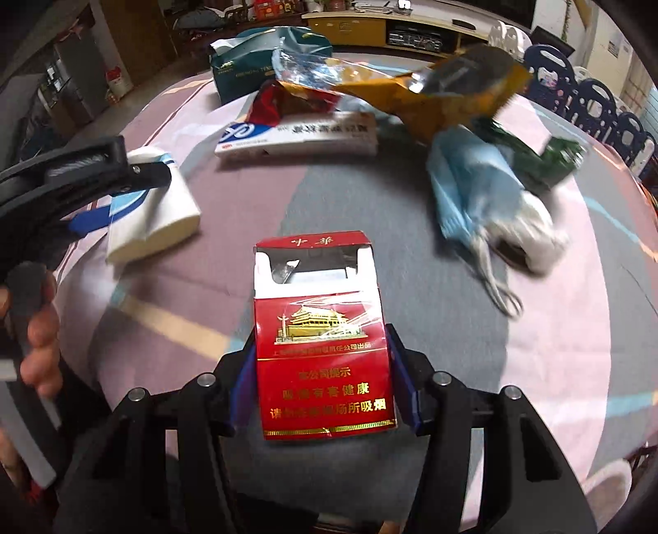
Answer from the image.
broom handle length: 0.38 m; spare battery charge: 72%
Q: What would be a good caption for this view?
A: Gripper lining up with a red cigarette pack on a cluttered table.
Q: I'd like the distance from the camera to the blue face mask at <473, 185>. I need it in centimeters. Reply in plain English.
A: The blue face mask at <473, 185> is at a depth of 13.0cm.
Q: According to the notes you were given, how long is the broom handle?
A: The broom handle is 0.38 m long.
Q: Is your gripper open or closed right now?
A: It is open, with its jaws spread to either side of the red pack.
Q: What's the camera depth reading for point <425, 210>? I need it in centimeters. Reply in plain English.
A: Point <425, 210> sits 15.9cm from the camera.
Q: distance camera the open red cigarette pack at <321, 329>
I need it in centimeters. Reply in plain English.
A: Along the camera's viewing axis, the open red cigarette pack at <321, 329> is 10.1cm out.
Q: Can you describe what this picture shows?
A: A black gripper reaches around an open red cigarette pack on a striped tablecloth, with crumpled wrappers, a small white box and a light blue item further back, while a hand holds a black handle at the left.
